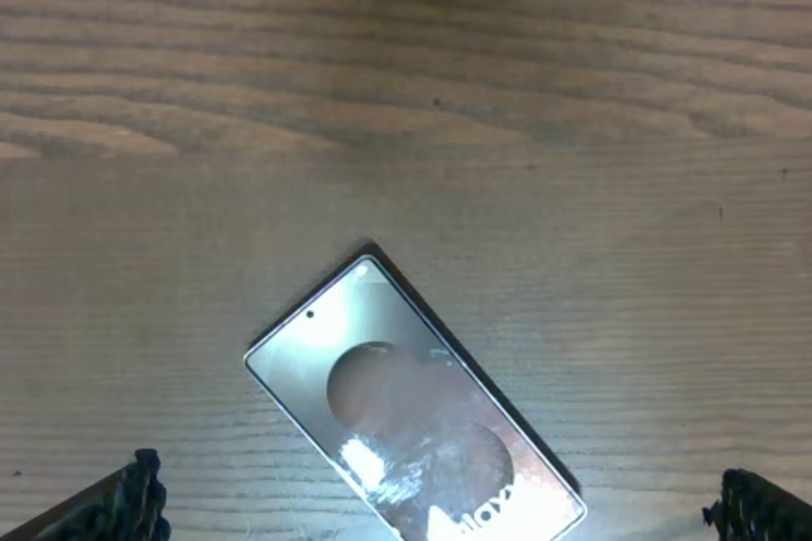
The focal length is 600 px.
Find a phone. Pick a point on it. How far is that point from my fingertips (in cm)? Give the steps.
Where the fingertips would meet: pixel (451, 504), depth ≈ 9.5 cm
Phone: pixel (384, 392), depth ≈ 27.4 cm
Ahead = object depth - fingertip depth = 27.4 - 9.5 = 17.9 cm
Right of the fingertips ≈ -3.2 cm
Down from the fingertips ≈ 1.2 cm
Straight-line distance = sqrt(ahead^2 + right^2 + down^2) = sqrt(17.9^2 + (-3.2)^2 + 1.2^2) = 18.2 cm
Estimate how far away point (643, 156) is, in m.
0.286
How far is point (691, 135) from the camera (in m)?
0.287
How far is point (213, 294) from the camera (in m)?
0.274
